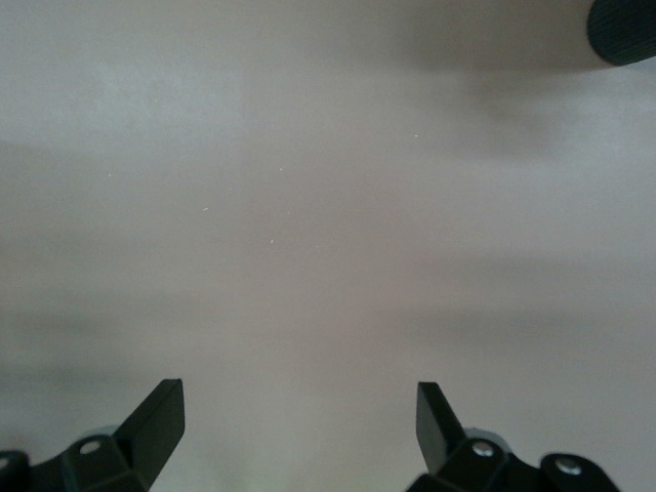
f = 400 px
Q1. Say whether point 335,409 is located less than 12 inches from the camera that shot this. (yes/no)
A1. no

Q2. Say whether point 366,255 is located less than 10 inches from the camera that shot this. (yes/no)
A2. no

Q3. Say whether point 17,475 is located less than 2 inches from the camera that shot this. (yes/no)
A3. no

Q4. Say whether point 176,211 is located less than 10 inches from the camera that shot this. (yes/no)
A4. no

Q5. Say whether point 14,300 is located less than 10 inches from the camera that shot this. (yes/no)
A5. no

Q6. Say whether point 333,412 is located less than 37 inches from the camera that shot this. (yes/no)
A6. yes

